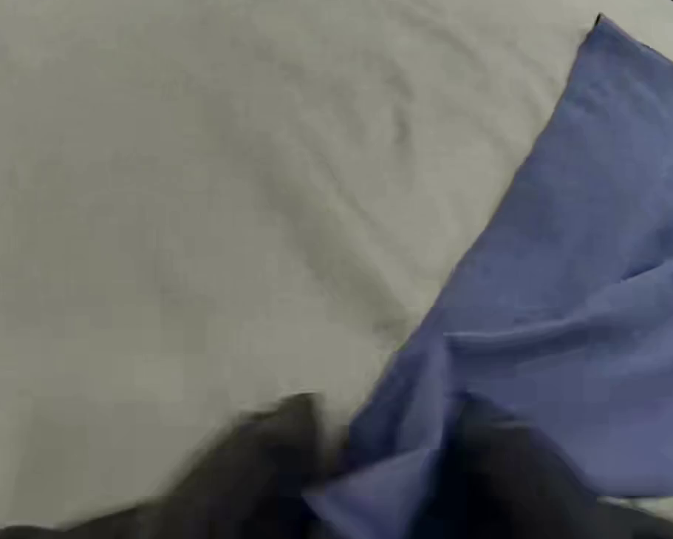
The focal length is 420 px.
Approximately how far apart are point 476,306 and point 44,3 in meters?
0.326

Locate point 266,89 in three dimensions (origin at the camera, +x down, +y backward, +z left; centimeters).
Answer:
(-8.3, -18.2, 3.4)

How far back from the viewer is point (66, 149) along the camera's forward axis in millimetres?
146

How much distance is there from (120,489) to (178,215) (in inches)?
3.51

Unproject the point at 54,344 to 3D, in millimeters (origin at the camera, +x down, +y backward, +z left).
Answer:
(25, -110, 85)

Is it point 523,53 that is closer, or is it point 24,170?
point 24,170

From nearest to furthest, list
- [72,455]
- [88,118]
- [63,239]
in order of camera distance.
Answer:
[72,455]
[63,239]
[88,118]

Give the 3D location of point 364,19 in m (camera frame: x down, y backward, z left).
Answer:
(-0.162, -0.240, -0.016)

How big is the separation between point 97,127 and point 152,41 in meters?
0.073

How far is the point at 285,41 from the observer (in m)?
0.209

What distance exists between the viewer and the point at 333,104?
7.22 inches

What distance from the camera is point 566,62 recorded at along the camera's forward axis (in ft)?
0.868

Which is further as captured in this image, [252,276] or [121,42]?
[121,42]

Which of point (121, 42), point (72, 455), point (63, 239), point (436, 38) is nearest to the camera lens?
point (72, 455)

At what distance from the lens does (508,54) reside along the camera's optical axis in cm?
24.9

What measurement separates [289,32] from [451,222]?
0.151 meters

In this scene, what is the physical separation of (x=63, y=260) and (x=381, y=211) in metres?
0.114

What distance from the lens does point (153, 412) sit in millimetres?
107

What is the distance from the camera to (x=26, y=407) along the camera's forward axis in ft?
0.324

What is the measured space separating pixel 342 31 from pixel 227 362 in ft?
0.667

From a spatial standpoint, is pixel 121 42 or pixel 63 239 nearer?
pixel 63 239

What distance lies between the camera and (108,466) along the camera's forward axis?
0.097 m

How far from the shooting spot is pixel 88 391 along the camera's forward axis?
0.106 m
